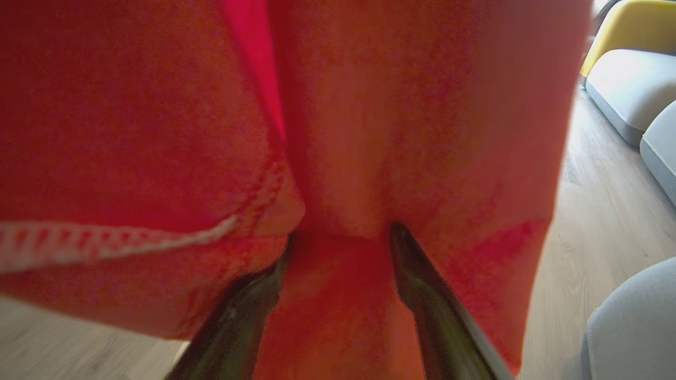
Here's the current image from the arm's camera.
How much distance separates the camera from the surface at column 593, row 105 (mm)? Format: JSON -> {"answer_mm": 1627}
How far from the camera would you say the surface at column 132, row 344 is (mm)? Format: JSON -> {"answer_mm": 520}
The surface at column 576, row 302 is how far from the camera (mm)? Format: JSON -> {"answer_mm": 592}
Compare the depth of the surface at column 576, row 142 and the surface at column 559, row 306; which is closer to the camera? Format: JSON -> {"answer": "surface at column 559, row 306"}
